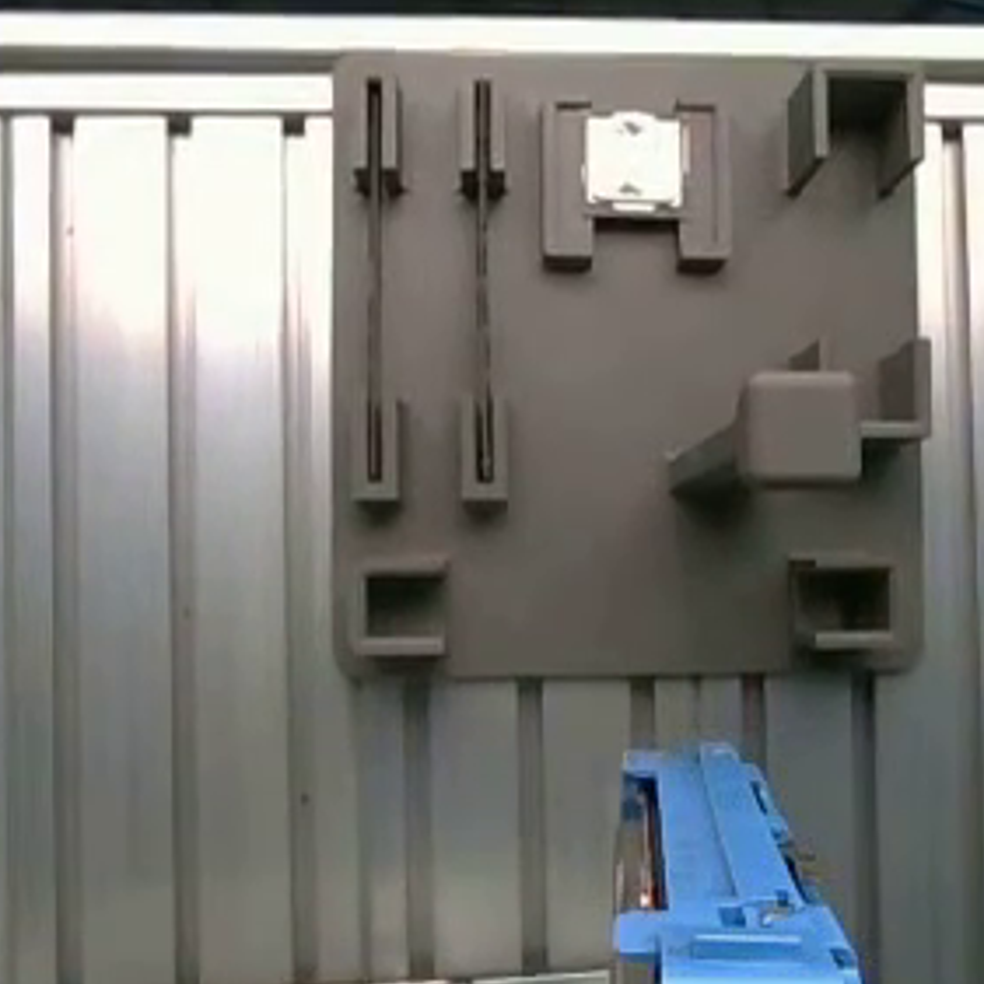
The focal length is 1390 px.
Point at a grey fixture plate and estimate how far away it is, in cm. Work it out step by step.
Pixel: (544, 548)
Edge pixels: (630, 61), (630, 674)
Apparent span = 674 − 61 = 613 px
Actual span ≈ 21.4 cm
Depth = focal length × actual span / apparent span = 1390 × 21.4 / 613 = 48.5 cm
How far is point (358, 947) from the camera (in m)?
0.478
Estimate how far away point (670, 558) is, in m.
0.486
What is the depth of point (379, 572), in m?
0.441
